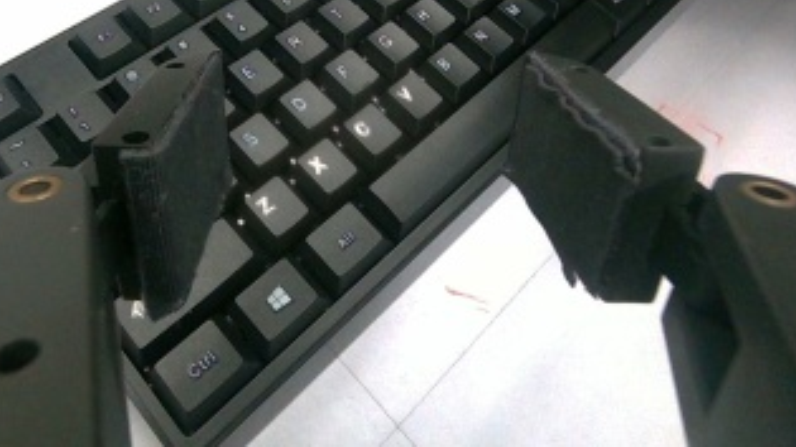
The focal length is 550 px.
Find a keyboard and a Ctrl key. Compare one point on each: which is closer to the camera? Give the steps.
Keyboard: at (372, 8), depth ≈ 19.0 cm
Ctrl key: at (198, 377), depth ≈ 13.0 cm
Compare the depths: 13.0 < 19.0
Closer to the camera: Ctrl key
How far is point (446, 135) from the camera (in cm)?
16.8
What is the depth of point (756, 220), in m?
0.068
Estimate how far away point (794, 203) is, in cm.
7.1
